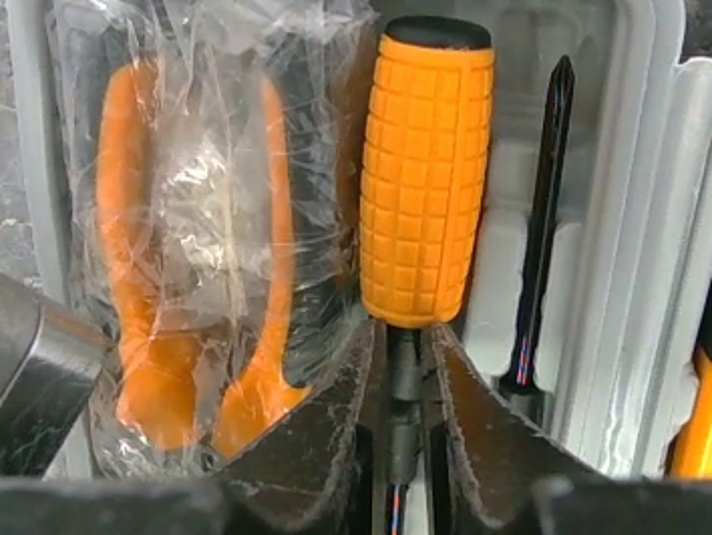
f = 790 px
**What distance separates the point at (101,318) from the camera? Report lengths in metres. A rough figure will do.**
approximately 0.17 metres

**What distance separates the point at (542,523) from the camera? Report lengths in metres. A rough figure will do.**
approximately 0.04 metres

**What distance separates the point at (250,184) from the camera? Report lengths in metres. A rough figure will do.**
approximately 0.15 metres

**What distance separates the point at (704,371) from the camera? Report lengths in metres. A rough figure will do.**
approximately 0.14 metres

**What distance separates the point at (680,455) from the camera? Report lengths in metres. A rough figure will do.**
approximately 0.15 metres

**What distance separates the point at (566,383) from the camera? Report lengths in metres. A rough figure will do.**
approximately 0.15 metres

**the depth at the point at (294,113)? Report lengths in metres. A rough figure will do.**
approximately 0.14 metres

